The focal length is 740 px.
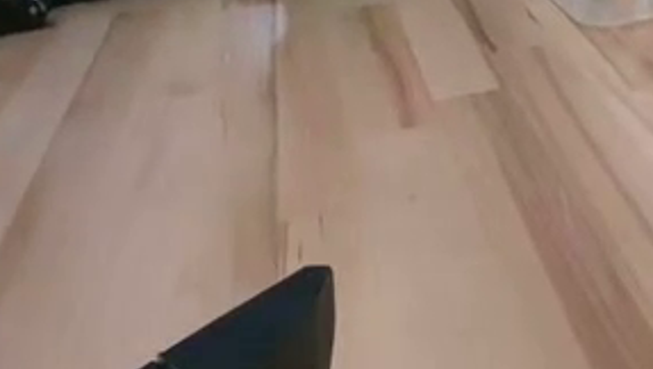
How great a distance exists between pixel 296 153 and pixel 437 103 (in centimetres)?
8.6

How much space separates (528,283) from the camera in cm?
28.5

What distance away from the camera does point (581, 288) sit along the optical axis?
276 millimetres

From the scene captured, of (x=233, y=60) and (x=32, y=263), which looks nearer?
(x=32, y=263)

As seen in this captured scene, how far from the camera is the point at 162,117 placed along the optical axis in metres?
0.472

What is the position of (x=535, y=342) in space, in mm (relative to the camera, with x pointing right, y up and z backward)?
(76, -57, -260)

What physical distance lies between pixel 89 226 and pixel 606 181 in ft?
0.816

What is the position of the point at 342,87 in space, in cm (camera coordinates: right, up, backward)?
(1.1, 6.0, -46.1)

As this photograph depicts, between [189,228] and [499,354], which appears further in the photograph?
[189,228]

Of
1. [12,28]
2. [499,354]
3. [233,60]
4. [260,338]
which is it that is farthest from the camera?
[12,28]

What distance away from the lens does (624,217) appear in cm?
30.6

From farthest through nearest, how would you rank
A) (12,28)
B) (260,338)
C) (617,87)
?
(12,28), (617,87), (260,338)

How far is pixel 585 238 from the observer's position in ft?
0.982

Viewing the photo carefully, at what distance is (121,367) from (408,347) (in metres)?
0.108

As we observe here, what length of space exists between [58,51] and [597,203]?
446mm

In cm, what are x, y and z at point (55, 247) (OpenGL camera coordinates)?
(-12.4, -2.9, -37.2)

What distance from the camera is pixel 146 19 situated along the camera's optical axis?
0.632 meters

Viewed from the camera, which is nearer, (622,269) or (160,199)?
(622,269)

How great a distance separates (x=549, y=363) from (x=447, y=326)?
4.2 cm

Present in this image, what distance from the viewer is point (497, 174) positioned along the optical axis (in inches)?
13.87

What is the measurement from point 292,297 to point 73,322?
0.249 metres

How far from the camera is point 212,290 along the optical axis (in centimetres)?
32.0

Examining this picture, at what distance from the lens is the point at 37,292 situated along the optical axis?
13.51 inches
